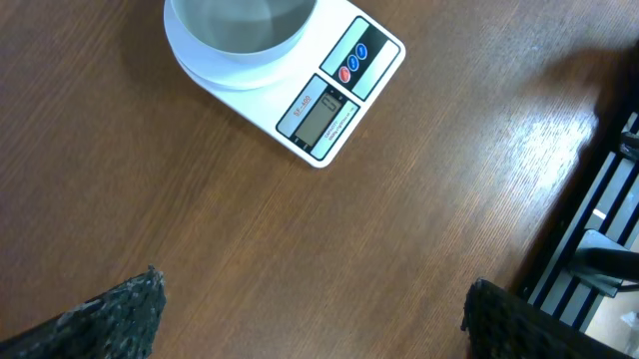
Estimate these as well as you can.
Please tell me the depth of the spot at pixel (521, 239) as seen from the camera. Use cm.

about 32.5 cm

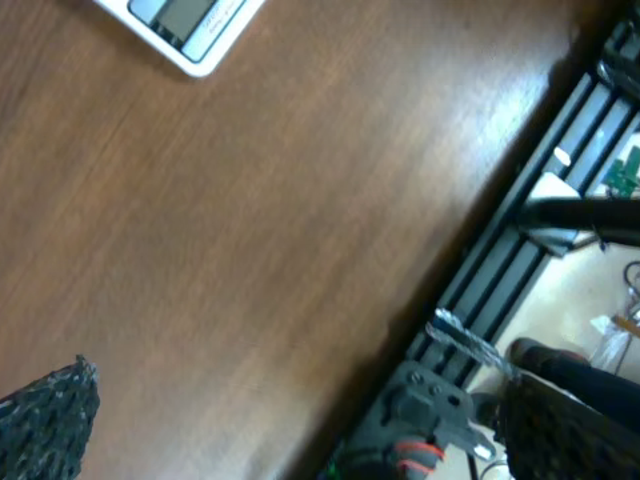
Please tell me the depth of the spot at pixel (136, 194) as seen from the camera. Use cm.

about 30.1 cm

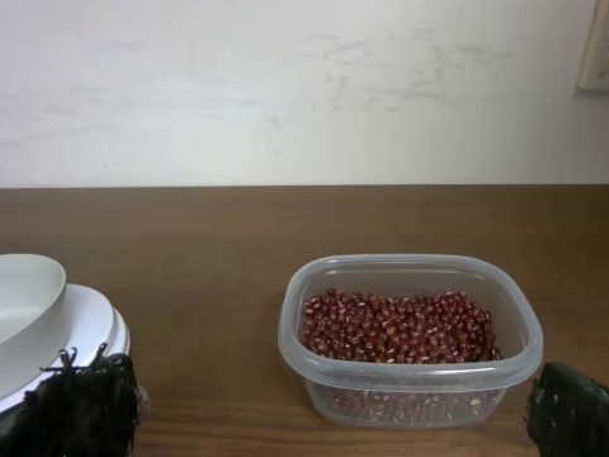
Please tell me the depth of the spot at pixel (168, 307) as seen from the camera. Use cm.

about 39.7 cm

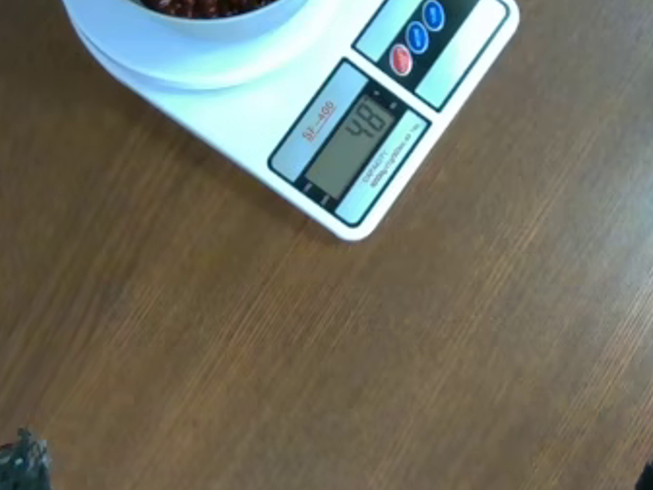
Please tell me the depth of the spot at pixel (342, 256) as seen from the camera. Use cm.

about 32.9 cm

